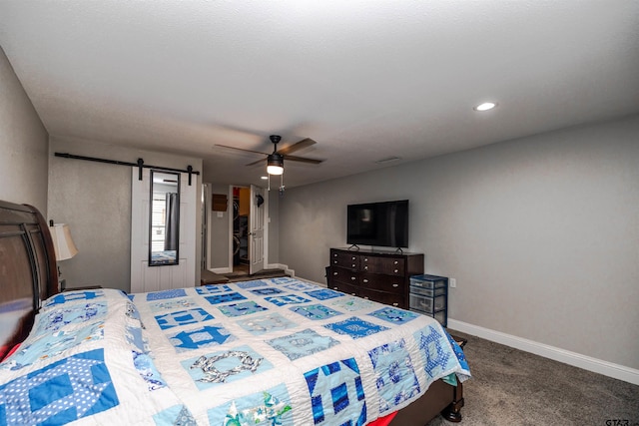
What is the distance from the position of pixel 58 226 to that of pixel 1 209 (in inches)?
52.1

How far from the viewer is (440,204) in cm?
420

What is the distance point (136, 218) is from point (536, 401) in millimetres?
4540

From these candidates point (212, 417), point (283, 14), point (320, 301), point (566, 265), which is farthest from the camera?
point (566, 265)

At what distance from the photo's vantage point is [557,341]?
3051mm

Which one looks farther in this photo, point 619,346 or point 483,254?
point 483,254

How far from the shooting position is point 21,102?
2.18 meters

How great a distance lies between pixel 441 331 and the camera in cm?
210

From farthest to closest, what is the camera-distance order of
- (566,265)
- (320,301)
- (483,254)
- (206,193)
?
(206,193) > (483,254) > (566,265) > (320,301)

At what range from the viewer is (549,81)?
207 cm

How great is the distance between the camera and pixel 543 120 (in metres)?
2.81

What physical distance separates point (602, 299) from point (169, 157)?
206 inches

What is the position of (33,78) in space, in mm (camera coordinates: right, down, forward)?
(-2006, -945, 2051)

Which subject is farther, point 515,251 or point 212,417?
point 515,251

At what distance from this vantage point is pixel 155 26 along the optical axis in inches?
59.2

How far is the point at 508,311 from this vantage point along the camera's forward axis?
11.3 feet

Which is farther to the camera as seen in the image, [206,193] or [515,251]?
[206,193]

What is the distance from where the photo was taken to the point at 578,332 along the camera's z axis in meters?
2.92

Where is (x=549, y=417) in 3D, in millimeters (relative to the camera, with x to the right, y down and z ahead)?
(1666, 1481, 2117)

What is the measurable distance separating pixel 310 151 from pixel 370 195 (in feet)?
5.96

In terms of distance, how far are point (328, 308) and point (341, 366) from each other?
85 cm

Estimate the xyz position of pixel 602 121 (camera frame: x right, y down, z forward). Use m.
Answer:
(2.74, -0.89, 2.83)

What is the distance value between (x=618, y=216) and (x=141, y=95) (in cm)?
434
